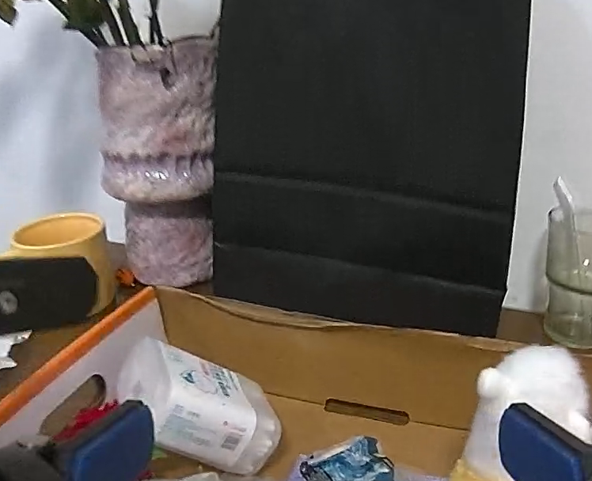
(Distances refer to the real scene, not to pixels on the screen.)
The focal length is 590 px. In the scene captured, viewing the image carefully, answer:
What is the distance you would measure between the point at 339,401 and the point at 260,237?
0.170 meters

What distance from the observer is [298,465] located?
13.27 inches

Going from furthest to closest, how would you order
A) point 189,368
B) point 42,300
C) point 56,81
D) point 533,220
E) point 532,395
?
point 56,81 → point 533,220 → point 189,368 → point 532,395 → point 42,300

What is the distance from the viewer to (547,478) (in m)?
0.104

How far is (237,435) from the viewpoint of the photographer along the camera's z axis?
31.7 cm

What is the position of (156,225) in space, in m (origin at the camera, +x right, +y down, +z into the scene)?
(-0.138, -0.015, 0.571)

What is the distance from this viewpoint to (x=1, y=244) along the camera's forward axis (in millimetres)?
873

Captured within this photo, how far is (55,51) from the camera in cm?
70.7

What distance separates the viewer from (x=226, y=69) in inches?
18.89

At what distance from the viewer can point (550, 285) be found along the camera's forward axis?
489 millimetres

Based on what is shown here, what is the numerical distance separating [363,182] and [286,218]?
77 mm

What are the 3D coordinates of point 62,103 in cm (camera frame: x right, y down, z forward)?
(-31.2, -18.4, 72.8)

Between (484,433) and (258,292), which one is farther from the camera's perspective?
(258,292)

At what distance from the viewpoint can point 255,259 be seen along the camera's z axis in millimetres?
522

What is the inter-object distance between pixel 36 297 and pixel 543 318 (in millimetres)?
503

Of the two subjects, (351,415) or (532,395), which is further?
(351,415)

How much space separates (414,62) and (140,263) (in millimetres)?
339

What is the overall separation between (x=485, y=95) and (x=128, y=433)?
1.182 ft

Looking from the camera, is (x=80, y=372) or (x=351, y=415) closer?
(x=80, y=372)

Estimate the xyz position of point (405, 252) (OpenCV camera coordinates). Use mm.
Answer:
(87, 10, 465)

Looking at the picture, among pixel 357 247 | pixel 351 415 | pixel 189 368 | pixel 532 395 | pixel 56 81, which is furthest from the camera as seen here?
pixel 56 81

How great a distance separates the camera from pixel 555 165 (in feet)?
1.653

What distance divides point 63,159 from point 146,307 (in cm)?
43.0
